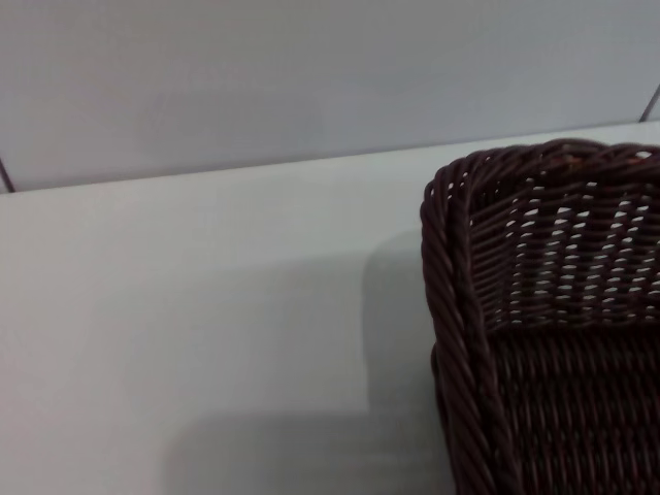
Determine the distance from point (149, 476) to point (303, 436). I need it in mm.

Best guess: 85 mm.

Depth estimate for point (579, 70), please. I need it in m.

It's about 0.454 m away.

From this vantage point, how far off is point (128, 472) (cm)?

Roughly 33.9 cm from the viewpoint.

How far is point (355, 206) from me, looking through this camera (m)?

Its depth is about 0.461 m.

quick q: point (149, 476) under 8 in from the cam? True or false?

False.

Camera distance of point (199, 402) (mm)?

The depth is 364 mm.

